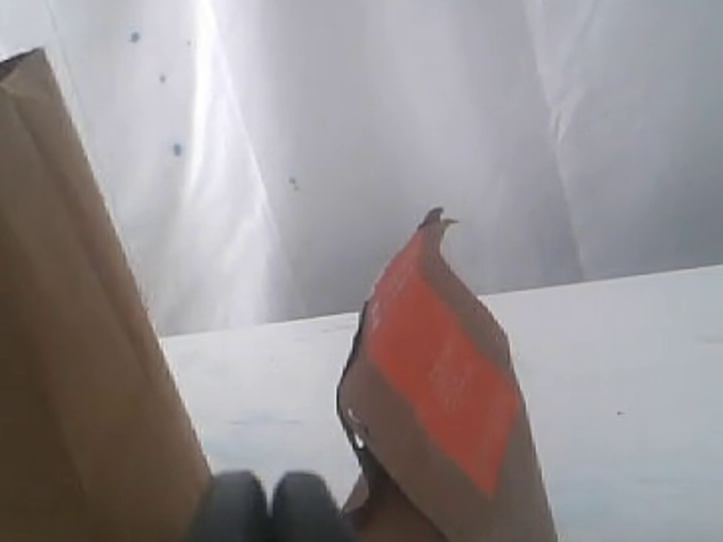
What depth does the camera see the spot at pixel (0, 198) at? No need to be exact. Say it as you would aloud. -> thirty-one centimetres
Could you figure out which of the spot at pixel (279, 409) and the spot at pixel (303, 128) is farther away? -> the spot at pixel (303, 128)
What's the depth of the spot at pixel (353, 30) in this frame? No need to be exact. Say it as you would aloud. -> seventy-seven centimetres
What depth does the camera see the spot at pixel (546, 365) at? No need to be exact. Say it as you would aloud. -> sixty-two centimetres
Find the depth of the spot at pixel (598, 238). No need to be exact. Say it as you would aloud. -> eighty centimetres
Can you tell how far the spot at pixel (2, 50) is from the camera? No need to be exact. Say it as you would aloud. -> eighty-three centimetres
